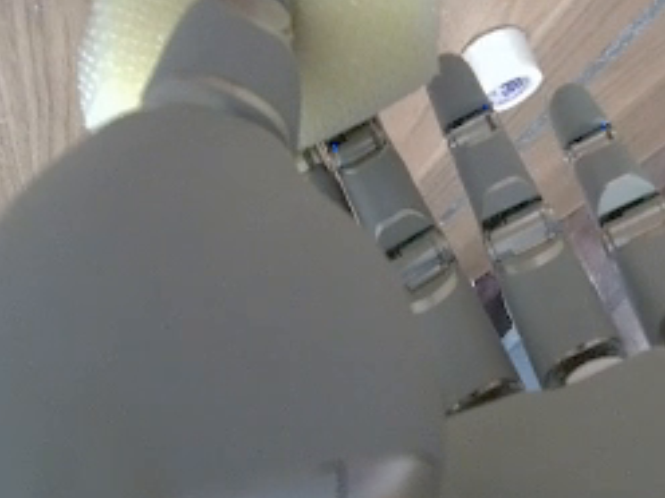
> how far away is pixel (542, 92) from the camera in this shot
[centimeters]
39.2 cm
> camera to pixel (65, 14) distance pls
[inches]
9.0 in
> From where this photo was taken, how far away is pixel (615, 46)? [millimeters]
365 mm
